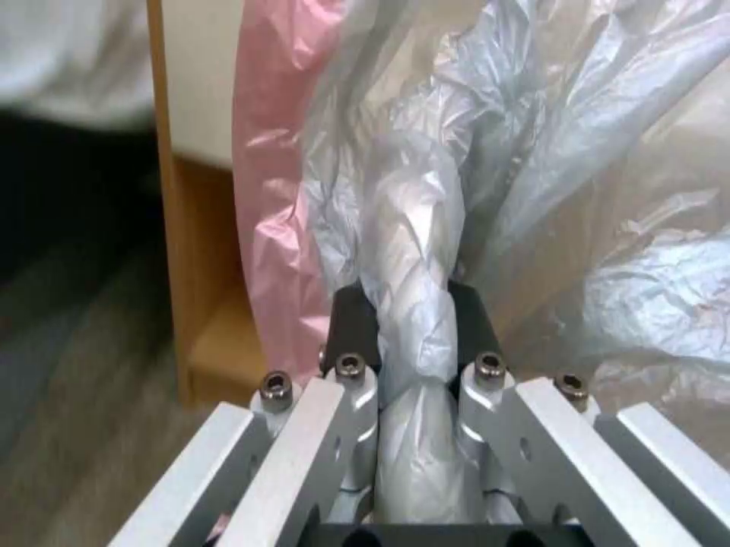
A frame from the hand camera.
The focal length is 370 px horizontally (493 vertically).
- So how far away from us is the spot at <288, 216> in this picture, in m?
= 0.145
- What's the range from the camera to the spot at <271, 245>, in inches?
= 5.7
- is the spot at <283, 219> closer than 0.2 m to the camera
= Yes.
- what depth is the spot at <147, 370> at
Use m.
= 0.535
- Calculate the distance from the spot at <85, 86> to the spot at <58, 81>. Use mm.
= 25
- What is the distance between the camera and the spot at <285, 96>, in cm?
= 14.0
